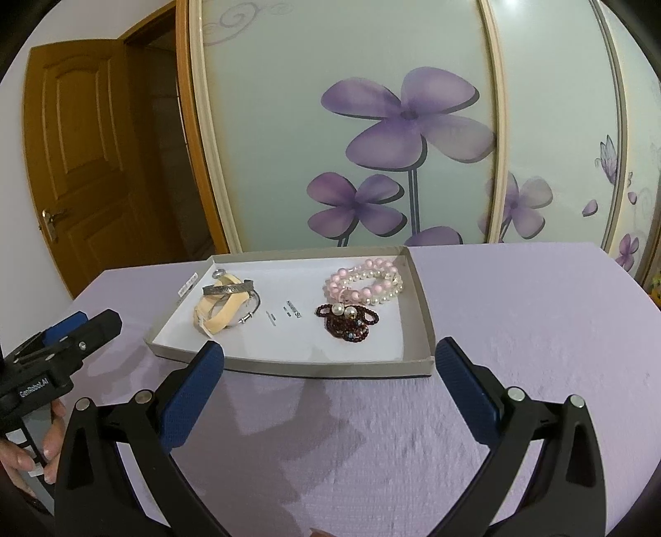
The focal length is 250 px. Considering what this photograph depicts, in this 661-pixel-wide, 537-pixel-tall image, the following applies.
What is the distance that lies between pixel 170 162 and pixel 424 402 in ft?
7.350

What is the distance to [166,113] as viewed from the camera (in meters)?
1.491

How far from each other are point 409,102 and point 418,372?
61.7 centimetres

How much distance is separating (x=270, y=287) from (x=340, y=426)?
0.669 ft

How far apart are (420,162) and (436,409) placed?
609 millimetres

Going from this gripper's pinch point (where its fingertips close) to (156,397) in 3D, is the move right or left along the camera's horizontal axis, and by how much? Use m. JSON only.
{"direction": "left", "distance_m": 0.058}

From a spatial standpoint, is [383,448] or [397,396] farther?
[397,396]

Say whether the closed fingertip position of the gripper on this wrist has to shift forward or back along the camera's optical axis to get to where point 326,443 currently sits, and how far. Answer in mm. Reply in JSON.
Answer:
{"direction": "forward", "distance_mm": 22}

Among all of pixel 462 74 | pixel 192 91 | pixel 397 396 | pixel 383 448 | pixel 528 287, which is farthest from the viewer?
pixel 192 91

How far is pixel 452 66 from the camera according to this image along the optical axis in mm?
443

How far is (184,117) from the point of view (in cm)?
53.3

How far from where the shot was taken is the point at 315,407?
180 mm

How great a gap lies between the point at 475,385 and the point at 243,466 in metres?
0.166

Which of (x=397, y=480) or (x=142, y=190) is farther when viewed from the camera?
(x=142, y=190)

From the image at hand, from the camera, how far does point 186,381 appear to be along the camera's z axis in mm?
74

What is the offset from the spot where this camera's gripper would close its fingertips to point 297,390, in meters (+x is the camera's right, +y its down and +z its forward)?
(-0.028, 0.066, 0.065)

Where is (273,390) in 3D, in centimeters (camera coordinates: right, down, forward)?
(-4.8, 10.4, 19.6)

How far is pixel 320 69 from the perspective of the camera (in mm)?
490

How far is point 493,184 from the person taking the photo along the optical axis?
60.5cm

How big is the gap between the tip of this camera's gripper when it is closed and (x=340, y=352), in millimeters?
105

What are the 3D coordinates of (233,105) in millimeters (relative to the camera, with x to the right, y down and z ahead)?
(-259, -438, 545)

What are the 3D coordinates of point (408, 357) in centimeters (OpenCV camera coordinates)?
(6.9, 7.9, 20.9)

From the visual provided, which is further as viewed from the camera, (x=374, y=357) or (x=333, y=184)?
(x=333, y=184)

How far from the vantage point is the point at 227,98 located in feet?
1.756

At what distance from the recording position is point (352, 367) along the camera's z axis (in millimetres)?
187

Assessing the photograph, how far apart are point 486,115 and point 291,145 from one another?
54.2cm

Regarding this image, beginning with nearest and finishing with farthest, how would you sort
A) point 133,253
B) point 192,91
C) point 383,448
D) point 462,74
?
point 383,448
point 462,74
point 192,91
point 133,253
